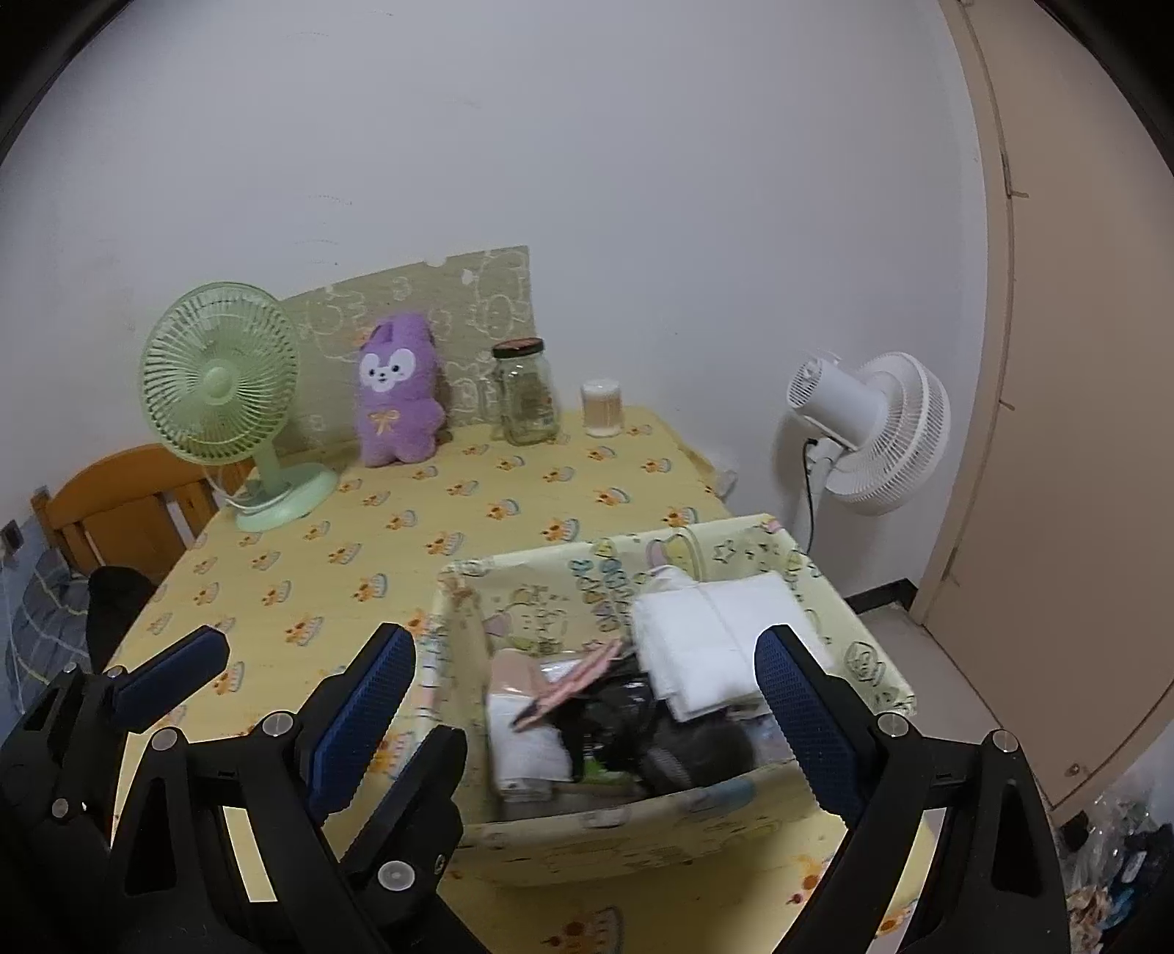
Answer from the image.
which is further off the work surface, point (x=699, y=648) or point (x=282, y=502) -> Point (x=699, y=648) is higher.
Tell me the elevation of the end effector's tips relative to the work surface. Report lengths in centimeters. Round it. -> I'd estimate 15 centimeters.
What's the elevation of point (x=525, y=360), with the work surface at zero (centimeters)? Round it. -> It's 12 centimeters up.
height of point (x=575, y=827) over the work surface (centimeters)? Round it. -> Its height is 10 centimeters.
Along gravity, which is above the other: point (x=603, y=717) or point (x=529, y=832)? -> Point (x=529, y=832) is higher.
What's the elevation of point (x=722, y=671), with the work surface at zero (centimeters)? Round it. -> It's 10 centimeters up.
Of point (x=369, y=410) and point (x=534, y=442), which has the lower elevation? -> It's point (x=534, y=442).
